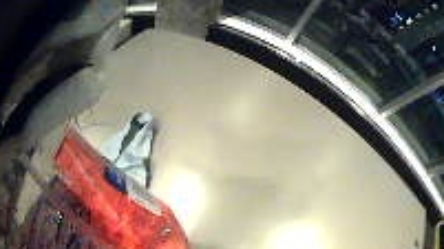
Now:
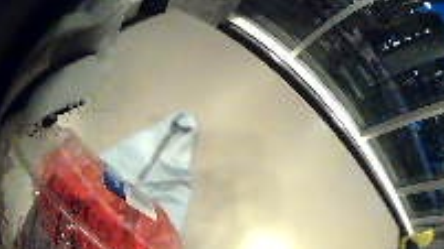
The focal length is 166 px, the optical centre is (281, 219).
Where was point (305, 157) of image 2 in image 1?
[279, 129]
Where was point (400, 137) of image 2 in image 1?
[424, 110]
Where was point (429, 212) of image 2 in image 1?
out of view
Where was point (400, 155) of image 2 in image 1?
[427, 130]
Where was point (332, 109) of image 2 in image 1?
[343, 90]
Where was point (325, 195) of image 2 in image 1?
[308, 167]
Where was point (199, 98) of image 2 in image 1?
[164, 97]
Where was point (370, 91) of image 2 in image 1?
[387, 68]
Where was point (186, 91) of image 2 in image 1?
[153, 94]
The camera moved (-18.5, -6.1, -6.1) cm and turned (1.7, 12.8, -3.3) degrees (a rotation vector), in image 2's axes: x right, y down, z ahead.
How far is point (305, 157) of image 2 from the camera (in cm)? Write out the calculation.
In image 1: (279, 129)
Lens distortion: too large to triangulate
Depth ≈ 55.5 cm
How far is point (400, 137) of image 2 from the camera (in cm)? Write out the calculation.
In image 1: (424, 110)
Lens distortion: too large to triangulate
Depth ≈ 256.4 cm
